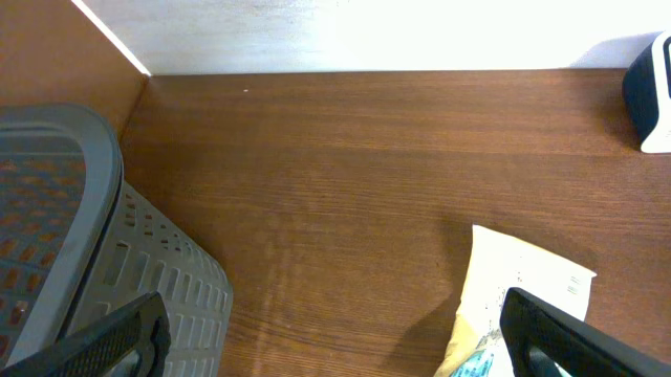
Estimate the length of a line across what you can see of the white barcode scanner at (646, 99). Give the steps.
True size ≈ 13.1 cm
Edges: (646, 48), (646, 152)
Size in pixels = 152 - 48 = 104 px
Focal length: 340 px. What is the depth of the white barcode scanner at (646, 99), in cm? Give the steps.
Depth = focal length * true size / size in pixels = 340 * 13.1 / 104 = 42.8 cm
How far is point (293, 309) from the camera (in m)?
0.42
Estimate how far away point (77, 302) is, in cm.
16.7
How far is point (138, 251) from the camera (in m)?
0.24
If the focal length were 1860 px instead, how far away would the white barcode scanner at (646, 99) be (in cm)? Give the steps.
Depth = focal length * true size / size in pixels = 1860 * 13.1 / 104 = 234.3 cm
